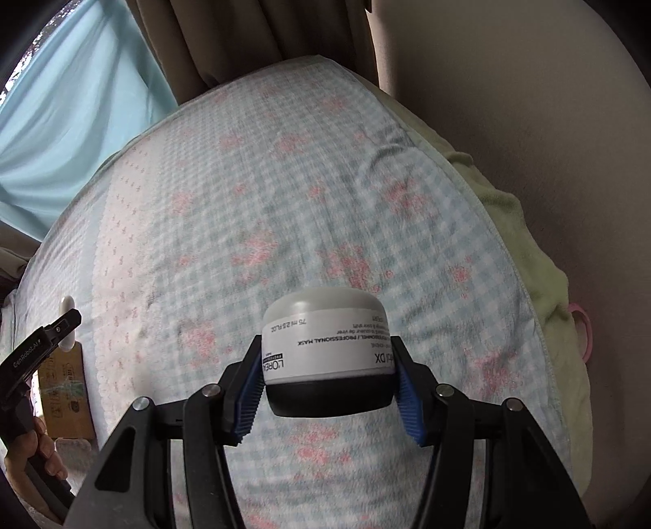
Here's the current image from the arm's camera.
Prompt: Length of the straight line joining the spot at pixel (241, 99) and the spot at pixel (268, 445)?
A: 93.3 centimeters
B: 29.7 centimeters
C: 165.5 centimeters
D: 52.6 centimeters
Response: D: 52.6 centimeters

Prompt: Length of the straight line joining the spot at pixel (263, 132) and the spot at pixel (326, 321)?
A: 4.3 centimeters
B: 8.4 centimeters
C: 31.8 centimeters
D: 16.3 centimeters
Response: C: 31.8 centimeters

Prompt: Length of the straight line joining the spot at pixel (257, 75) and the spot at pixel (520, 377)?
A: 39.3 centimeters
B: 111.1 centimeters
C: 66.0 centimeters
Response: C: 66.0 centimeters

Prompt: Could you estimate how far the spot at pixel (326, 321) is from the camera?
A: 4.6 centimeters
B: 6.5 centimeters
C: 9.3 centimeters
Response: C: 9.3 centimeters

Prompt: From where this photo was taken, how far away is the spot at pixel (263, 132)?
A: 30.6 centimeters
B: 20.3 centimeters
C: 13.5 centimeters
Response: A: 30.6 centimeters

